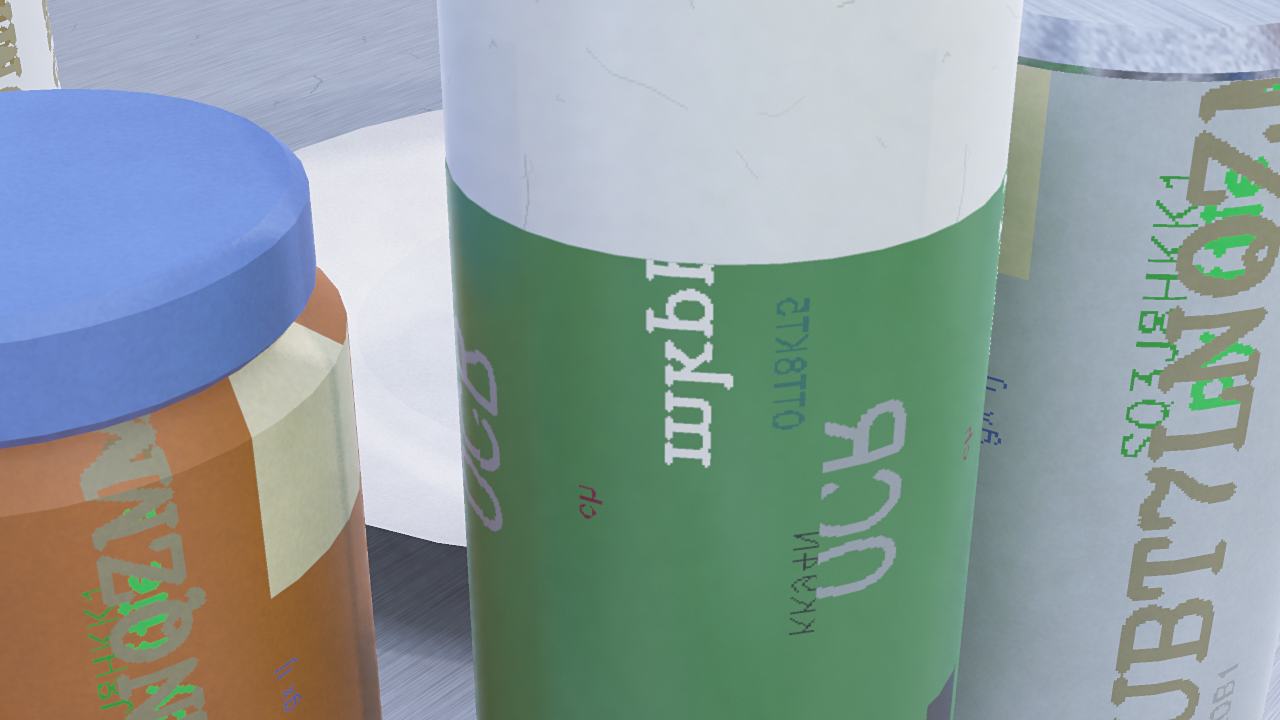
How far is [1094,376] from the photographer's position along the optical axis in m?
0.227

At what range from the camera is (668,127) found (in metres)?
0.166

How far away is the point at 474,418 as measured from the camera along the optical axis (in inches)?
7.85

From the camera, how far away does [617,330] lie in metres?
0.177

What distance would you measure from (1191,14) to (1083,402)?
0.049 meters

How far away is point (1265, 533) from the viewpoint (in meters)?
0.246

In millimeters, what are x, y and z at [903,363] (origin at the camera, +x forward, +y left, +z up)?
(183, -26, 0)

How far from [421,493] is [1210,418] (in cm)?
14.7

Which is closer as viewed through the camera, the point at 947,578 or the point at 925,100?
the point at 925,100

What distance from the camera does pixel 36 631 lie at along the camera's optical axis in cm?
19.5

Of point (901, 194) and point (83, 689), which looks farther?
point (83, 689)

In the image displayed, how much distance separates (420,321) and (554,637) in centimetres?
21.2

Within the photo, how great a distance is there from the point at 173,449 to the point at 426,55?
15.48 inches

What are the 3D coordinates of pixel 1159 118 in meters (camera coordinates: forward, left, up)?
(0.211, -0.059, 0.028)

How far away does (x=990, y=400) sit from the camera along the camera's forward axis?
23.5cm

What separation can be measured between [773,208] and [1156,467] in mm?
87

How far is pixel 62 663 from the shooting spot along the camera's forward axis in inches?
7.78

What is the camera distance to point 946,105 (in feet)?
0.564

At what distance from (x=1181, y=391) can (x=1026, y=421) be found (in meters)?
0.019

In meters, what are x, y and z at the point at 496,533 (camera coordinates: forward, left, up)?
(0.202, 0.016, -0.019)
